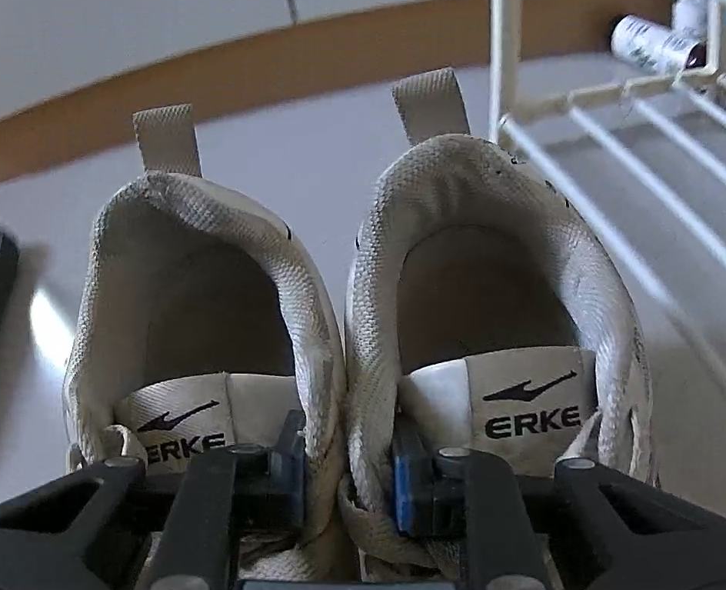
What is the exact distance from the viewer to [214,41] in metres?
0.568

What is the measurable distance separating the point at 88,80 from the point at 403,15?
368 millimetres

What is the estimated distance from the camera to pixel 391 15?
0.569m

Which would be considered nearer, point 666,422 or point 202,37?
point 666,422

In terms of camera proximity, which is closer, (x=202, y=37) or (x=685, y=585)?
(x=685, y=585)

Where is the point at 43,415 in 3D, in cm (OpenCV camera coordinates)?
(-22.7, 8.6, 35.5)

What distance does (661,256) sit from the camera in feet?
1.184

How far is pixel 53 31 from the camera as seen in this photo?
524 millimetres

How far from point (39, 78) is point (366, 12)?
390mm

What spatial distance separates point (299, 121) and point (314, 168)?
0.338 ft

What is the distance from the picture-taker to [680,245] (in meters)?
0.365

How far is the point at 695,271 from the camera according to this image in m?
0.344

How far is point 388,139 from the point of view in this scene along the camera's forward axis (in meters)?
0.528

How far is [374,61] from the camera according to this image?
60.7 cm

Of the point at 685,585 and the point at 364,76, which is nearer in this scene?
the point at 685,585

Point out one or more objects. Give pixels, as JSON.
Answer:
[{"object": "white wire rack", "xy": [704, 260]}]

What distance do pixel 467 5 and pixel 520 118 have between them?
0.208 m

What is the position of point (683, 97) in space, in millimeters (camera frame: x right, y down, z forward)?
(332, -203, 498)
